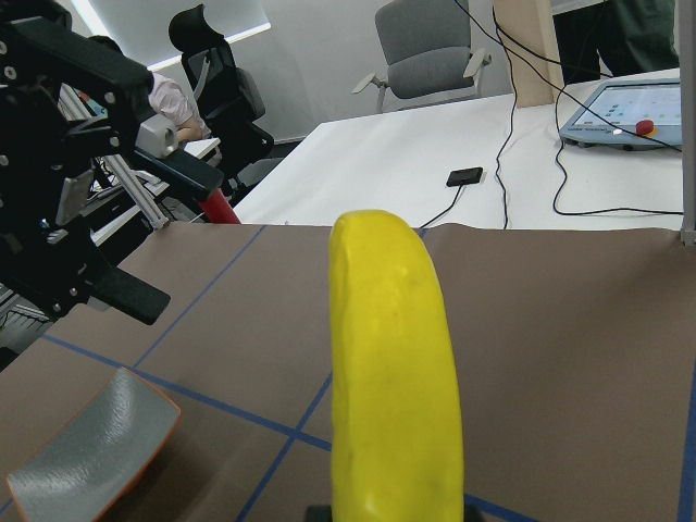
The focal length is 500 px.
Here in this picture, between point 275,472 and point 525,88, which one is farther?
point 525,88

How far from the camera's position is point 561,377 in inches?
21.02

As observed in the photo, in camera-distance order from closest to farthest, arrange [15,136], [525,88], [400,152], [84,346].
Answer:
1. [15,136]
2. [84,346]
3. [525,88]
4. [400,152]

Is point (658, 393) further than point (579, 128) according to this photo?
No

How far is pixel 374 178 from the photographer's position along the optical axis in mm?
1293

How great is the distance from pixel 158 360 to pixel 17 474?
0.26 meters

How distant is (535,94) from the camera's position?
3.950ft

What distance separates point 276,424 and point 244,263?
0.43 m

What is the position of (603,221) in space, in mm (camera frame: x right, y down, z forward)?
(428, -64, 844)

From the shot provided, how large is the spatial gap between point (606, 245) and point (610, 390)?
0.735 ft

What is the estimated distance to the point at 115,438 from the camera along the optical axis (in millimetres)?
693

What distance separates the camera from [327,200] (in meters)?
1.31

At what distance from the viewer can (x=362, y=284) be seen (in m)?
0.14

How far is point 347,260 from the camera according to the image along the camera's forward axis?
14.4 centimetres

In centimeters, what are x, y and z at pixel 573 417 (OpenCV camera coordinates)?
(22.4, 15.7, 49.7)

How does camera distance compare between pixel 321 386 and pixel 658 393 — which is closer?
pixel 658 393

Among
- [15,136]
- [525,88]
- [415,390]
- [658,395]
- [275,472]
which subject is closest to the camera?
[415,390]

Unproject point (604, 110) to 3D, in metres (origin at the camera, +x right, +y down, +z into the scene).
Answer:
(0.534, -0.311, 1.045)

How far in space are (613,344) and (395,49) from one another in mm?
2069

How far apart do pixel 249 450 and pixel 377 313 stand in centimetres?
56.5

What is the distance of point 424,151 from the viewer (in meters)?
1.30

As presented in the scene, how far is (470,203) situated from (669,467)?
67.7cm

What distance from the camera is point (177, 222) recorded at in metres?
1.32
